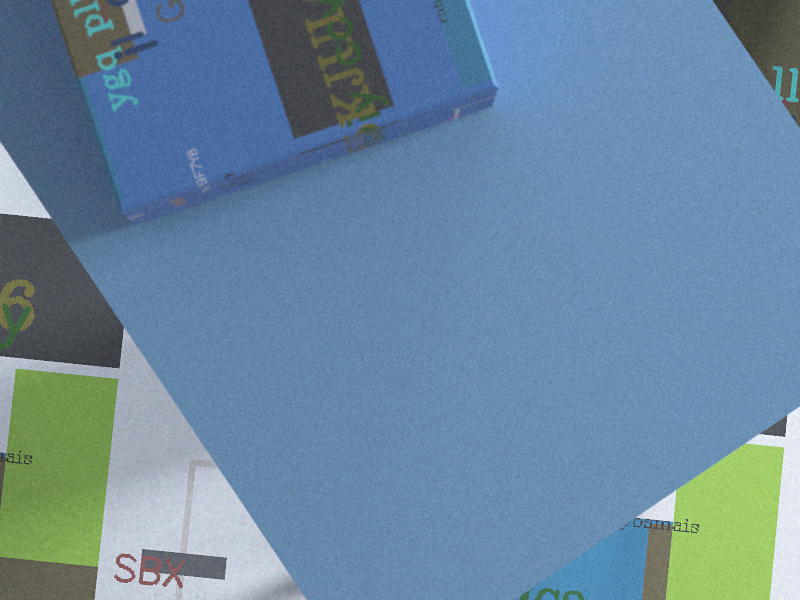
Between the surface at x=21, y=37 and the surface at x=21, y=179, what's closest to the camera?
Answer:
The surface at x=21, y=37
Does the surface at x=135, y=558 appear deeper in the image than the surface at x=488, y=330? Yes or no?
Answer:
Yes
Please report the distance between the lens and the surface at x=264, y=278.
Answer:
About 0.579 m
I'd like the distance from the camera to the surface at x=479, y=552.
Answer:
About 0.576 m
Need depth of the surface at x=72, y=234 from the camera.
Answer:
About 0.579 m
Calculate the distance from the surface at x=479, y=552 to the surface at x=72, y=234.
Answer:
About 0.123 m
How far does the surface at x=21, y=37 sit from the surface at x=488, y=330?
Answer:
About 0.132 m
